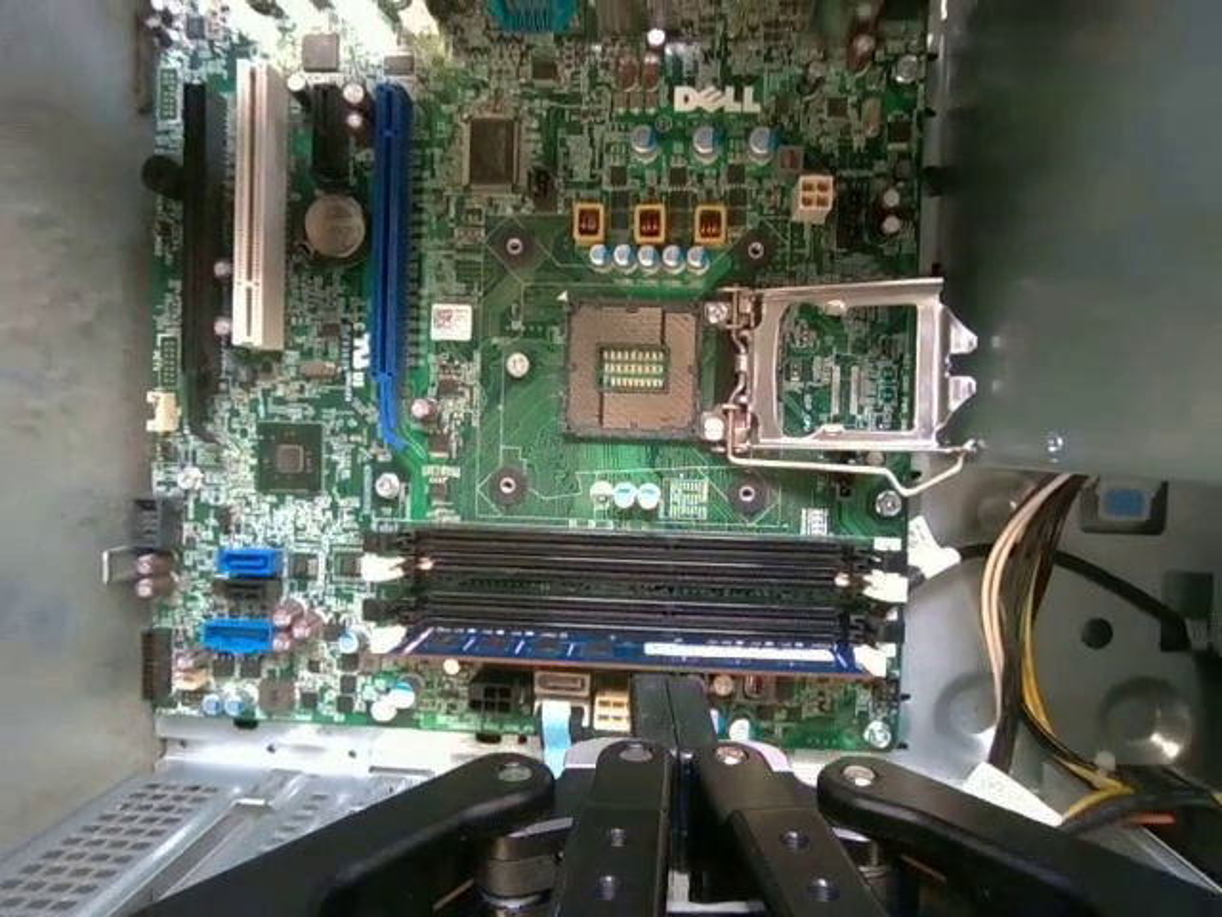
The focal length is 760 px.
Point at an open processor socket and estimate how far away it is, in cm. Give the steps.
Location: (631, 365)
Opposite edges: (630, 436), (634, 304)
Apparent size = √((634 - 630)² + (436 - 304)²) = 132 px
Physical size ≈ 4.1 cm
Depth = focal length × physical size / apparent size = 760 × 4.1 / 132 = 23.6 cm
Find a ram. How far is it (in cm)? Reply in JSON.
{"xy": [631, 652], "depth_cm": 21.9}
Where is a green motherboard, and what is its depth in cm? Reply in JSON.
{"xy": [518, 251], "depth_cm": 23.8}
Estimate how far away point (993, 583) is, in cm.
23.1
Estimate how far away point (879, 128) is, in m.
0.229
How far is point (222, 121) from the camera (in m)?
0.239
